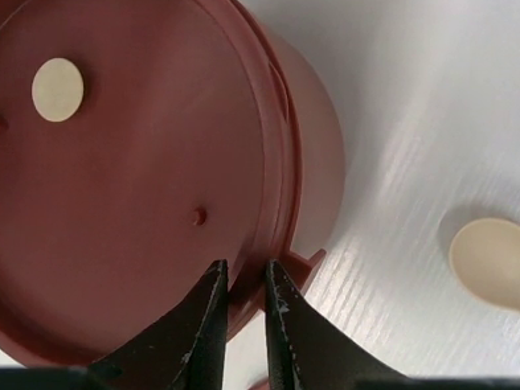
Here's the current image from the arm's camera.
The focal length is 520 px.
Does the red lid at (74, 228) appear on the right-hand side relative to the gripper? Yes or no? no
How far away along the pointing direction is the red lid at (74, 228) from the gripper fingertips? around 2.7 centimeters
